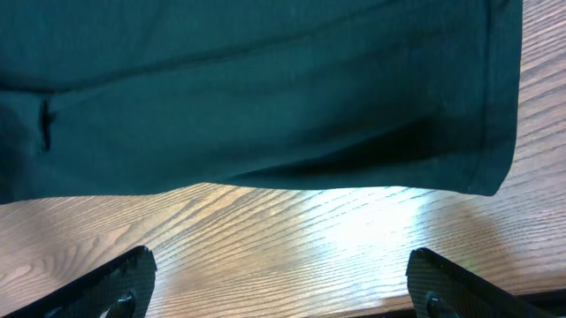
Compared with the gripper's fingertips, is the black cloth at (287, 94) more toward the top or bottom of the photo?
Top
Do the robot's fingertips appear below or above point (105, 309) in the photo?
Above
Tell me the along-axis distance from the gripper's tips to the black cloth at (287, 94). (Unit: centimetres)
17 cm
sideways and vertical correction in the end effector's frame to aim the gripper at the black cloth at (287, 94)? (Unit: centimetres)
Right: 1 cm, then up: 2 cm
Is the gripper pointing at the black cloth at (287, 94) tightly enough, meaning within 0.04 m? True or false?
True
